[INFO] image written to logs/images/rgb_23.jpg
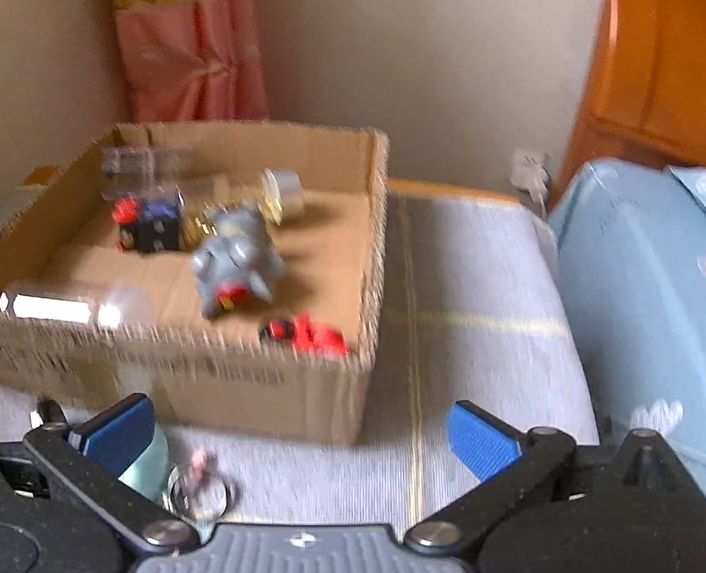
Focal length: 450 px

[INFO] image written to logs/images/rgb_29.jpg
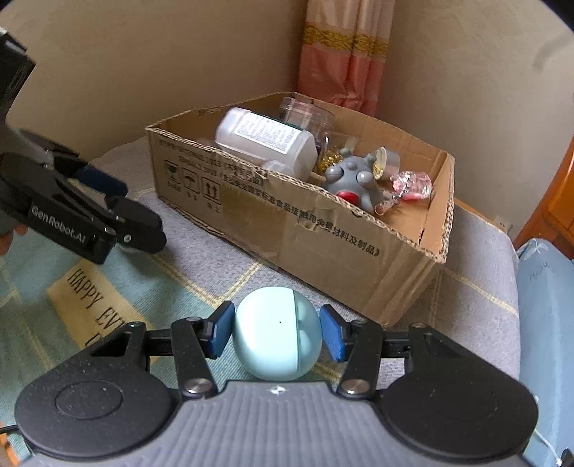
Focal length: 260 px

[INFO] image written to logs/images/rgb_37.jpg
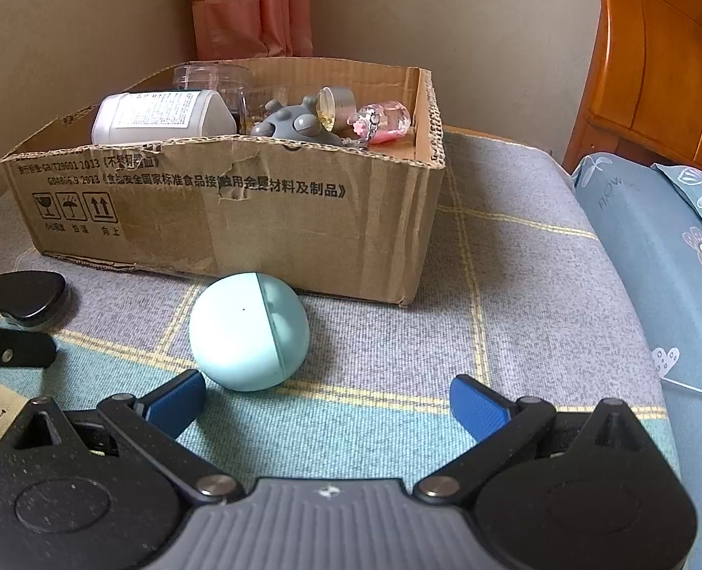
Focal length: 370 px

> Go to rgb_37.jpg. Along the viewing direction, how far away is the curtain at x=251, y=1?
It's about 20.3 inches away.
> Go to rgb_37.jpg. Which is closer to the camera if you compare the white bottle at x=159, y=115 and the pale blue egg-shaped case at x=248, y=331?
The pale blue egg-shaped case is nearer the lens.
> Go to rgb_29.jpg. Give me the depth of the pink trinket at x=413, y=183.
10.3 inches from the camera.
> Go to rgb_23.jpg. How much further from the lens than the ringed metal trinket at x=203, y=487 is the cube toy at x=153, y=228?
I'd say 3.5 inches.
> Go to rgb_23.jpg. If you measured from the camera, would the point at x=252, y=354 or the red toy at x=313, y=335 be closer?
Going with the point at x=252, y=354.
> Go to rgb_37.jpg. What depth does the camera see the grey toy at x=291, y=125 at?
About 8.3 inches from the camera.
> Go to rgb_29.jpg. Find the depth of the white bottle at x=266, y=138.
I'd say 8.3 inches.
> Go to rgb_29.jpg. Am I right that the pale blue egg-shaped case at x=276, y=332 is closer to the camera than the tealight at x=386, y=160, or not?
yes
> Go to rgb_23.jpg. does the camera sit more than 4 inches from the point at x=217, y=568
no
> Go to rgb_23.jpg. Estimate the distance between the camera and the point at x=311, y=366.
Close to 7.2 inches.
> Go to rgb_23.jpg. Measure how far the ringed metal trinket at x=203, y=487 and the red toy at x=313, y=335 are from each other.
approx 3.9 inches
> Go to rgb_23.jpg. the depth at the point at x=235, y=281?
Around 10.1 inches.
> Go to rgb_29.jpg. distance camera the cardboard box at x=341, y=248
Its depth is about 6.1 inches.
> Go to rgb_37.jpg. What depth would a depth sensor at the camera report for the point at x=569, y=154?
About 32.0 inches.
